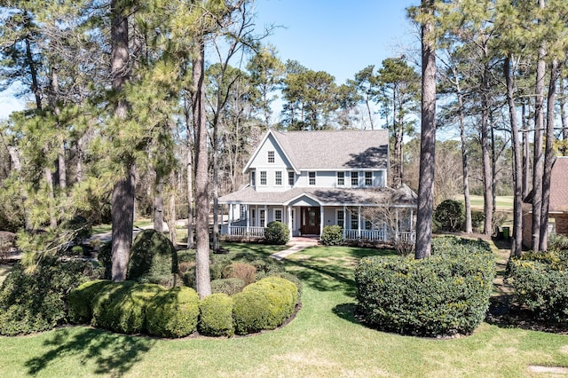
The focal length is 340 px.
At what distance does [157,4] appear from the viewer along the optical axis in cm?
741

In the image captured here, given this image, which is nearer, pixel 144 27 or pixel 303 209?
pixel 144 27

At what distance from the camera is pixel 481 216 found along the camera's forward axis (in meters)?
29.7

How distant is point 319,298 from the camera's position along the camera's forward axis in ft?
36.5

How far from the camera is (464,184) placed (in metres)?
28.3

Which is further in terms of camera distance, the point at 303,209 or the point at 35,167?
the point at 303,209

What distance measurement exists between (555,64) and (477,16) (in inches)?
184

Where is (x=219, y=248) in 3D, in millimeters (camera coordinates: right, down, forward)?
(-3993, 3662, 21219)

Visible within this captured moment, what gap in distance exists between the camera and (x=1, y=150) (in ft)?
96.7

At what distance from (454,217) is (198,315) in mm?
25575

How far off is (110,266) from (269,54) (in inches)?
355

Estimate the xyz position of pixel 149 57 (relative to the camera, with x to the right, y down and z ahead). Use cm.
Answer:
(-354, -347, 902)

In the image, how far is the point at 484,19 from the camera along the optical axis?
32.5ft

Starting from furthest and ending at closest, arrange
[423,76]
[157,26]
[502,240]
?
[502,240], [423,76], [157,26]

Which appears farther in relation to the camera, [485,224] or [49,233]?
[485,224]

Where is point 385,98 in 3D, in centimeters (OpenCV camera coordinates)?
(1146, -1016, 3856)

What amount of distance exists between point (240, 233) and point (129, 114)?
748 inches

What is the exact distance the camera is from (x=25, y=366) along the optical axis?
22.3 feet

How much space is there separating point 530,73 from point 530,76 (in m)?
2.02

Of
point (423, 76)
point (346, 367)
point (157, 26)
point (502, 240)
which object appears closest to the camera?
point (346, 367)

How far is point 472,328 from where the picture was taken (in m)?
7.90

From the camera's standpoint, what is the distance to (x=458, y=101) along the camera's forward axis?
27938mm

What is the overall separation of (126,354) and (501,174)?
6768 cm
